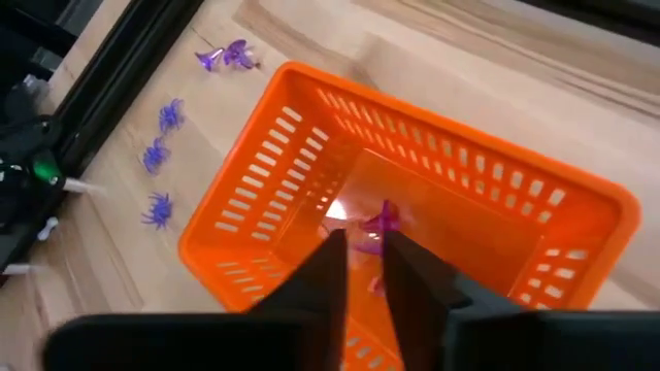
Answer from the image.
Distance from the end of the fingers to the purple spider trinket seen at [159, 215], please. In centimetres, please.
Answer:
21.8 cm
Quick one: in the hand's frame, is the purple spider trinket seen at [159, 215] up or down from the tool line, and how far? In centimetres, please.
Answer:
down: 6.1 cm
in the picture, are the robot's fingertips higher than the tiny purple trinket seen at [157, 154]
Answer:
no
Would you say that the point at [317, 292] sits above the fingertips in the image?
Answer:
no
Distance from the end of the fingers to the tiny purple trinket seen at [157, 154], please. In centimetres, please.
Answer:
24.6 cm
